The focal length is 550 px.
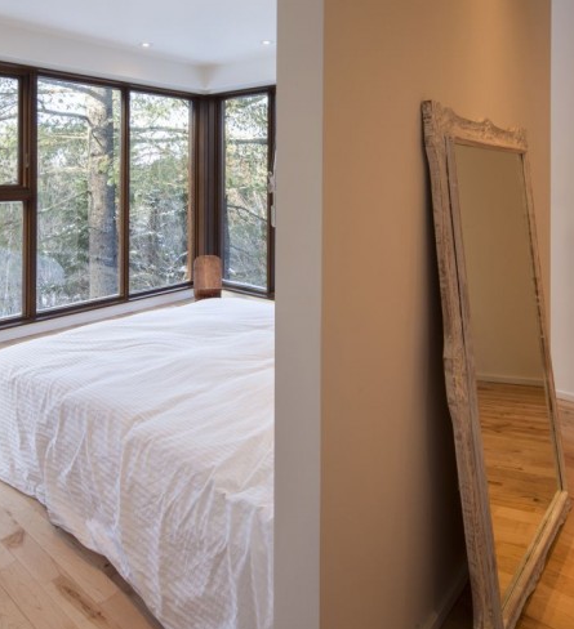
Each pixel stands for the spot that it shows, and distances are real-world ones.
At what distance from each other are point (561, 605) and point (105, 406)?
5.64 feet

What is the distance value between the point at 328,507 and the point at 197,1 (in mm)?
3567

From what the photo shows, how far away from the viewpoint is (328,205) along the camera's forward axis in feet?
3.58

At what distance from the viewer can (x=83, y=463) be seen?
2071mm

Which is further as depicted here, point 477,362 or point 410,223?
point 477,362

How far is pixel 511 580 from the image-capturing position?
1855 millimetres

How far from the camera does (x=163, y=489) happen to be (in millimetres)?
1749

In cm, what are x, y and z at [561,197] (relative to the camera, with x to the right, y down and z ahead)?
(167, -73, 353)

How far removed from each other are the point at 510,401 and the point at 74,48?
4.47 metres

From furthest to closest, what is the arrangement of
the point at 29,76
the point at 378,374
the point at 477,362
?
the point at 29,76
the point at 477,362
the point at 378,374

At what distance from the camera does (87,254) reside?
201 inches

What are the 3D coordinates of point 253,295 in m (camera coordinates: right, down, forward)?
(-0.38, -0.21, 5.83)

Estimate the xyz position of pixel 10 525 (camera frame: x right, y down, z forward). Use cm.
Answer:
(-114, 86, 219)

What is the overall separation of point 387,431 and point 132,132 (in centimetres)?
482

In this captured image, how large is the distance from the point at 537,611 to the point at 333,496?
3.88 ft

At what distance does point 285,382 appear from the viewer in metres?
1.18

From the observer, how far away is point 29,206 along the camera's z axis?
450 cm

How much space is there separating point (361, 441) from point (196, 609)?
0.80m

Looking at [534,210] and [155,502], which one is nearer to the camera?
[155,502]

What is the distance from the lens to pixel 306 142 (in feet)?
3.54

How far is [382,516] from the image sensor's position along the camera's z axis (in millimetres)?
1439

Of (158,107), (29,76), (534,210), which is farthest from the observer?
(158,107)

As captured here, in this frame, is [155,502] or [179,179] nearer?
[155,502]
